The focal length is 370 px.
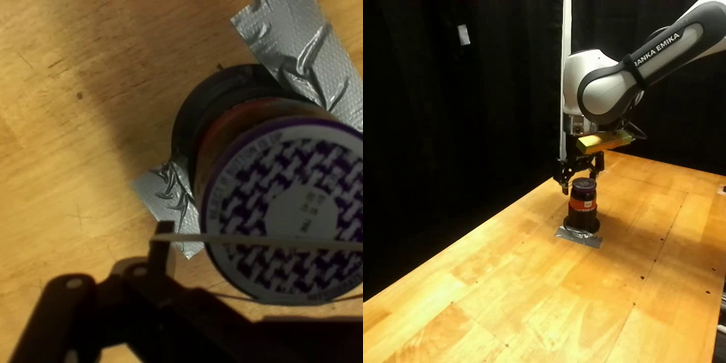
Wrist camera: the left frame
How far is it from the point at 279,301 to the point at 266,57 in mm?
163

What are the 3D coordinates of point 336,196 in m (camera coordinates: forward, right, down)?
(0.115, 0.049, 0.005)

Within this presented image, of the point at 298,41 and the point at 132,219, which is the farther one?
the point at 132,219

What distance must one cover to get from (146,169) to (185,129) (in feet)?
0.134

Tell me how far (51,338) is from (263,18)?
21.3 centimetres

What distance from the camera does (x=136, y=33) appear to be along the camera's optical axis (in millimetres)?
236

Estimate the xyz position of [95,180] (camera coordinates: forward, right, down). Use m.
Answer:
(0.264, -0.060, -0.001)

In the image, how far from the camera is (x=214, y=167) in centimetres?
11.6

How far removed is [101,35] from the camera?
23.8 centimetres

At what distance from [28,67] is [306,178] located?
0.204 meters

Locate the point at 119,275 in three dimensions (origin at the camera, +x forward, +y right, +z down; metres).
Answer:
(0.116, -0.019, 0.029)

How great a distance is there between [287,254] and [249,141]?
4.0 cm

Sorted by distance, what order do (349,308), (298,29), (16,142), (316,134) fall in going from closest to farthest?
(316,134) < (298,29) < (16,142) < (349,308)

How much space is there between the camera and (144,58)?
240 mm

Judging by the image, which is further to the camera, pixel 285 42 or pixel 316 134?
pixel 285 42

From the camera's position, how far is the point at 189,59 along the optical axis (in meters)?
0.238

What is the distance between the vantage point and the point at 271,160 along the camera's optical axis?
0.112 meters

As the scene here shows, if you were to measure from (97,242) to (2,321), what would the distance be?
0.342ft

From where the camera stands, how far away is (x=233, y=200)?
4.56 inches

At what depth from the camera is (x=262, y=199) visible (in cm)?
11.6

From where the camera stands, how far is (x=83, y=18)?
0.774 feet

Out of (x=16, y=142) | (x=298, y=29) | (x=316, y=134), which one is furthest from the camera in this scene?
(x=16, y=142)

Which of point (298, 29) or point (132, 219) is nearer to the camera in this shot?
point (298, 29)
